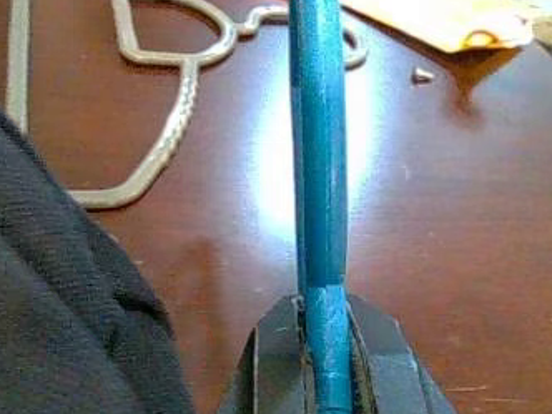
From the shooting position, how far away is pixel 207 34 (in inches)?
14.70

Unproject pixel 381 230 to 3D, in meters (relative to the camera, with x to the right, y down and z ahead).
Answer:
(0.043, 0.010, 0.279)

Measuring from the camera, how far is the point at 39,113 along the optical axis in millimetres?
282

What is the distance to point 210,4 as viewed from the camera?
0.402 m

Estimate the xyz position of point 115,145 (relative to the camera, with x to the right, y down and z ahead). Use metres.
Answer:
(-0.066, -0.025, 0.279)

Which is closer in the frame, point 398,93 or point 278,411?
point 278,411

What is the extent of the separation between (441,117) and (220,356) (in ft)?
0.719

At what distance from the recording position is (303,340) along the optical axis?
91 millimetres

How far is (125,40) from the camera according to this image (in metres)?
0.338

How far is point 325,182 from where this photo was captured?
3.52 inches

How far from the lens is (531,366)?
240 mm

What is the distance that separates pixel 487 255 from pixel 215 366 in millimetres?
136

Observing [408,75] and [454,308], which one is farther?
[408,75]

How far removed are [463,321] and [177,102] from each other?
155mm

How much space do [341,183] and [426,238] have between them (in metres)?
0.200

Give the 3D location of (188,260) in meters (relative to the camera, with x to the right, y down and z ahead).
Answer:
(-0.031, 0.019, 0.238)

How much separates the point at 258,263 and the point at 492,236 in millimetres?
110

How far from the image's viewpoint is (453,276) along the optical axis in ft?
0.876

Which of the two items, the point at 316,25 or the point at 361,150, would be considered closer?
the point at 316,25

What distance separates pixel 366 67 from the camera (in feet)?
1.302

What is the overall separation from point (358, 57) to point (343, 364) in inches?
13.09

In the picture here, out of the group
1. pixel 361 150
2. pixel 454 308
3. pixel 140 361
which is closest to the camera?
pixel 140 361

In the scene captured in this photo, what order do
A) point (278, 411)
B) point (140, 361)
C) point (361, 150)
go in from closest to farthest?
point (278, 411) → point (140, 361) → point (361, 150)
